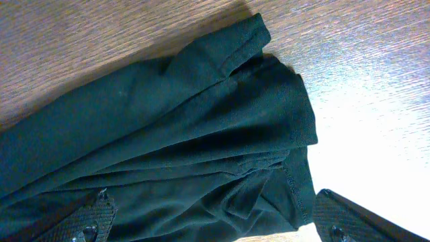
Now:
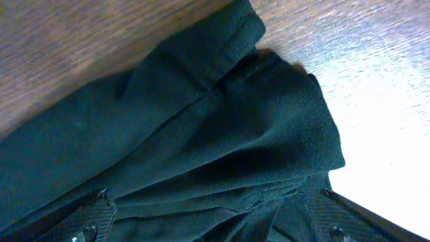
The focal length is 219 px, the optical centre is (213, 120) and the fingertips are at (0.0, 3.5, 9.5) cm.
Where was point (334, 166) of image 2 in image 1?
[310, 142]
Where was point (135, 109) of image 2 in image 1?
[170, 85]
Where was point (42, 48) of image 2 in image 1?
[98, 38]
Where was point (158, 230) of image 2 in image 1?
[169, 190]
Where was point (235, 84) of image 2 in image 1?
[245, 75]
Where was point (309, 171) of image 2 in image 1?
[292, 145]
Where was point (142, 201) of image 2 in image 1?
[158, 163]
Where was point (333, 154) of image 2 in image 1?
[310, 132]
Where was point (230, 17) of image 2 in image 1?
[248, 27]
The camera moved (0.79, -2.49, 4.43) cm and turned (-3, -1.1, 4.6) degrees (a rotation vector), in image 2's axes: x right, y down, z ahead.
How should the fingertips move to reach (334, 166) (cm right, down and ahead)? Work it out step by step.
Same point in image 1: (310, 142)
Lens distortion: small
Corrected for the turn = (310, 142) rotated by (3, 1.1, -4.6) degrees = (316, 123)
Disparity in y = 123 - 166 = -43 px
Pixels from centre = 123 - 120 = 3 px
Depth = (focal length × move down - pixels from centre × move ahead) / disparity = (219 × (-2.49) - 3 × 4.43) / (-43) = (-545.31 - 13.29) / (-43) = -558.6 / (-43) = 13.0 cm
Right of the camera = (x - centre x) × depth / focal length = (334 - 213) × 13.0 / 219 = 7.2 cm
Down from the camera = (y - centre y) × depth / focal length = (166 - 120) × 13.0 / 219 = 2.7 cm
Offset = (right, down, depth) - fingertips = (7.2, 2.7, 13.0) - (0.0, 3.5, 9.5) = (7.2, -0.8, 3.5) cm
Between the fingers? no
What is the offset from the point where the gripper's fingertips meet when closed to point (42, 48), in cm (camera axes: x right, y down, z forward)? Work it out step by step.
Same point in image 1: (98, 38)
Lens distortion: small
Corrected for the turn = (98, 38) rotated by (3, 1.1, -4.6) degrees = (94, 35)
Disparity in x = 94 - 42 = 52 px
Pixels from centre = 94 - 213 = -119 px
Depth = (focal length × move right - pixels from centre × move ahead) / disparity = (219 × 0.79 - (-119) × 4.43) / 52 = (173.01 - (-527.17)) / 52 = 700.18 / 52 = 13.5 cm
Right of the camera ≈ -10.7 cm
Down from the camera ≈ -4.5 cm
Offset = (right, down, depth) - fingertips = (-10.7, -4.5, 13.5) - (0.0, 3.5, 9.5) = (-10.7, -8.0, 4.0) cm
Between the fingers? no
